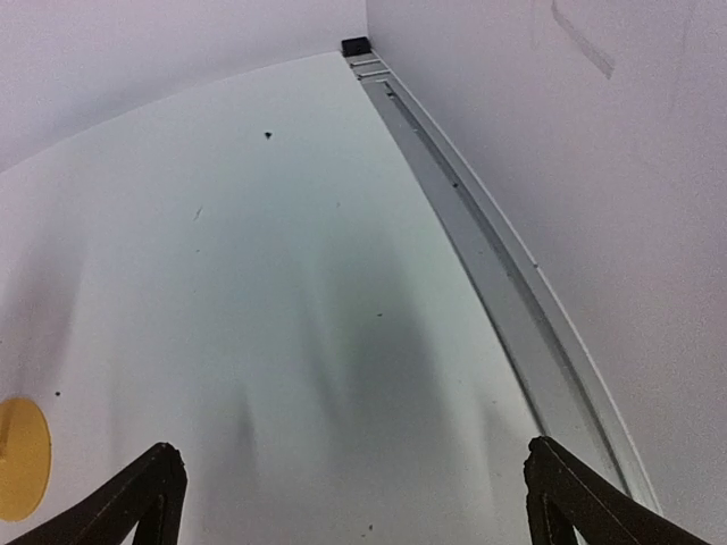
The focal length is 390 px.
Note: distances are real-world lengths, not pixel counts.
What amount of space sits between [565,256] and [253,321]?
6.31 inches

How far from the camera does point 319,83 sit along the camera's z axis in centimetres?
31.5

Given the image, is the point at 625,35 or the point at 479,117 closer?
the point at 625,35

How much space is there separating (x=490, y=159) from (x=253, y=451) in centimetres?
21.0

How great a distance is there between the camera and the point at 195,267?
0.207 meters

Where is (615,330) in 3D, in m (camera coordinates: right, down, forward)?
(0.120, 0.027, 0.153)

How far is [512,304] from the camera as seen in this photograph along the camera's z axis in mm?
192

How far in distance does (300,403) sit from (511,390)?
92 mm

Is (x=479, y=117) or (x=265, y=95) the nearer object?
(x=479, y=117)

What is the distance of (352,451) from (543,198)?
0.154 m

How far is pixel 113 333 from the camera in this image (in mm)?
187

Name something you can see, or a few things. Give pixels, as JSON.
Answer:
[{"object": "yellow wine glass", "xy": [21, 460]}]

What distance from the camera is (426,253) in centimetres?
20.0

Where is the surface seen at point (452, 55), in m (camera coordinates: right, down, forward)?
(0.065, -0.146, 0.228)

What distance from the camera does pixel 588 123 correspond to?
0.136m

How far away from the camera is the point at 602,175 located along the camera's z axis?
0.452 feet

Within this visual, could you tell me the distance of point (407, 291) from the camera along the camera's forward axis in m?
0.189

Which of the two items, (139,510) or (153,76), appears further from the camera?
(153,76)
